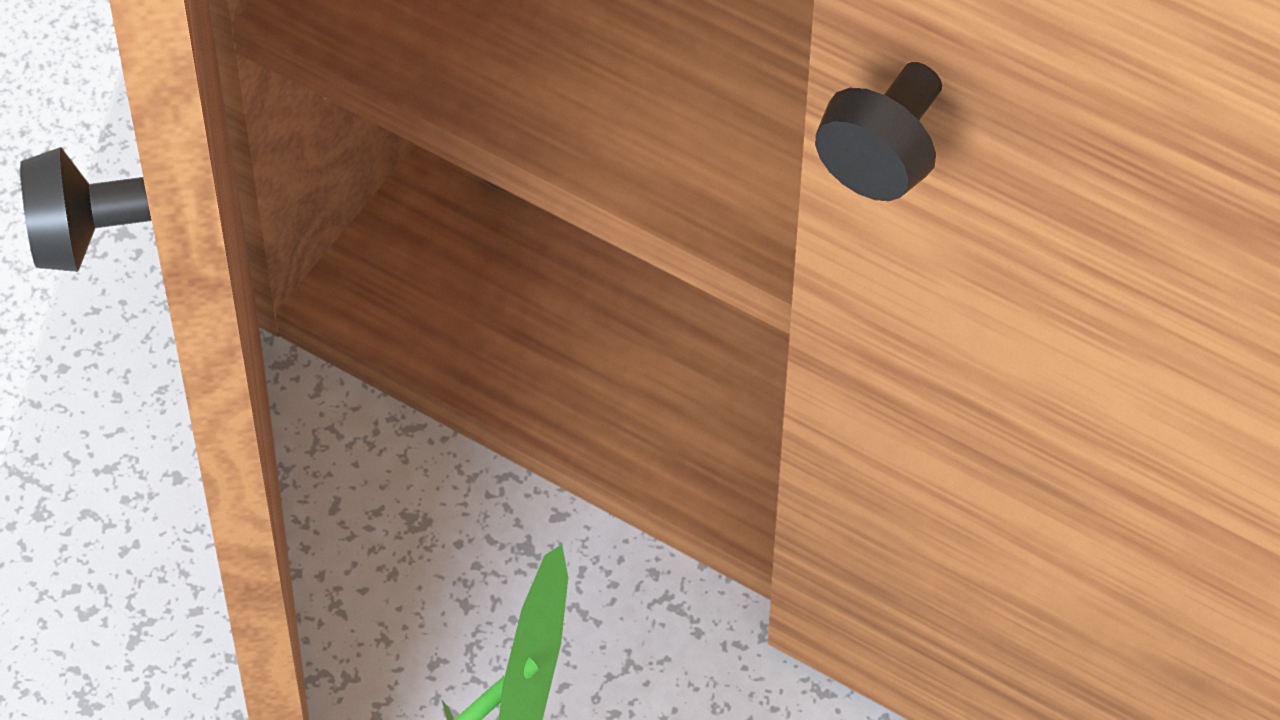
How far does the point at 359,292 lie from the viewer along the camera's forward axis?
1.061 meters

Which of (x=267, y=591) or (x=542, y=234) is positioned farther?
(x=542, y=234)

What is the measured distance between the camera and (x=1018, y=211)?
774mm

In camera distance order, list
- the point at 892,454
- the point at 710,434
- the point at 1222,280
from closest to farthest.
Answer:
1. the point at 1222,280
2. the point at 892,454
3. the point at 710,434

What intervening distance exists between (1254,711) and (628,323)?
26.4 centimetres

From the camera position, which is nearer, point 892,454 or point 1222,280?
point 1222,280

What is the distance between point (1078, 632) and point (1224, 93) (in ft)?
0.764

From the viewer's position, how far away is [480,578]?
1018 mm

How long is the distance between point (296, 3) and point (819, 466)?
19.8 cm

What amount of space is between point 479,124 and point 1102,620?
216mm

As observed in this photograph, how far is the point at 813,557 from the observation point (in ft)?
3.110

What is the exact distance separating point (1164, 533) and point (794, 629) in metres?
0.174

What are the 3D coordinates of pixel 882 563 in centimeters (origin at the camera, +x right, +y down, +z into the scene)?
(6.7, 5.6, 92.9)

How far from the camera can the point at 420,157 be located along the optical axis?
3.582 ft

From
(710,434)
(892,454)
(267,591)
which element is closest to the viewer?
(267,591)

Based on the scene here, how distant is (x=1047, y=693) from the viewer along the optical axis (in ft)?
3.053

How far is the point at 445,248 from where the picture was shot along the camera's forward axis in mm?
1071

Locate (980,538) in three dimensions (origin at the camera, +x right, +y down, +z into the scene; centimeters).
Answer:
(9.0, 4.7, 89.0)

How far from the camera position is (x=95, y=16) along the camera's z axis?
2190 millimetres

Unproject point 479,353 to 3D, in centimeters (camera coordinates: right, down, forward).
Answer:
(-5.0, -0.2, 104.8)

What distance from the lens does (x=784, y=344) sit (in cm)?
105.1

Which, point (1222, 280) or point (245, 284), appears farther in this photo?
point (245, 284)

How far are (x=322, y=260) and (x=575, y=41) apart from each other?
0.166 meters
